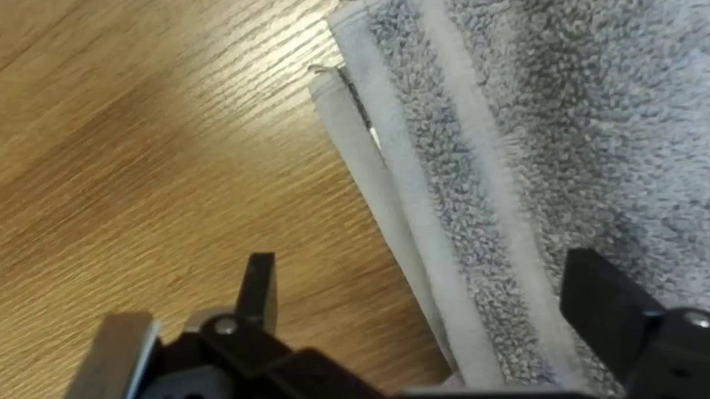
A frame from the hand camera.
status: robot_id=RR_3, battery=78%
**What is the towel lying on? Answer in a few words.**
A wooden surface

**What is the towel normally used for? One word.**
Drying

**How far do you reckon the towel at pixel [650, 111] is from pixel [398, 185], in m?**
approximately 0.087 meters

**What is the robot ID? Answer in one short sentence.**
The robot ID is RR_3.

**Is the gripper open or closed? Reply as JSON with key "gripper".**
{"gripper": "open"}

